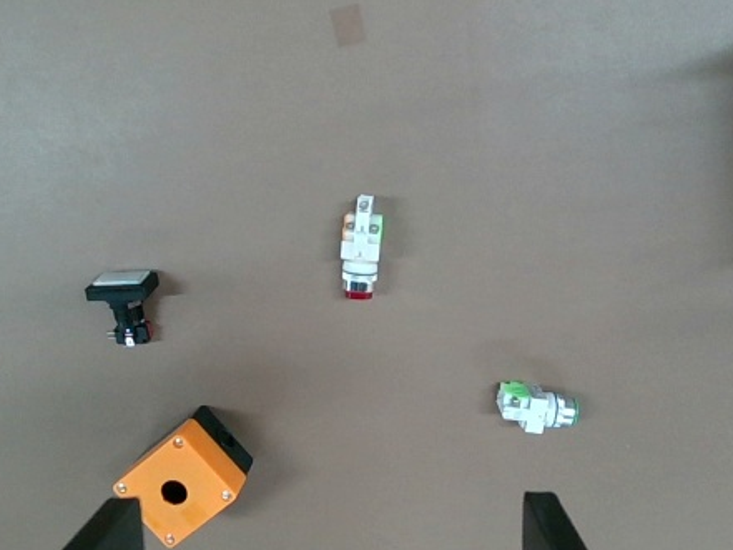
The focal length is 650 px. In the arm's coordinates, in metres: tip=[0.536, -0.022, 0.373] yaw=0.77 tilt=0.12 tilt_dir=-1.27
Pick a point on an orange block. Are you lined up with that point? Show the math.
Orange block: at (190, 476)
Going straight down, the gripper lands at: (389, 253)
Offset right in the picture ≈ -0.159 m
Offset up in the picture ≈ -0.167 m
Picture right, in the arm's axes = (cos(yaw), sin(yaw)) = (cos(0.77), sin(0.77)) = (0.718, 0.696)
Picture up, in the arm's axes = (-sin(yaw), cos(yaw)) = (-0.696, 0.718)
Move = offset right × picture right + offset up × picture up = -0.159 × (0.718, 0.696) + (-0.167) × (-0.696, 0.718) = (0.002, -0.231) m
New position = tip + move = (0.536, -0.022) + (0.002, -0.231) = (0.538, -0.253) m
Length of the move = √(0.002² + (-0.231)²) = 0.231 m
Lined up (within 0.02 m)? 0.231 ≥ 0.02, so no
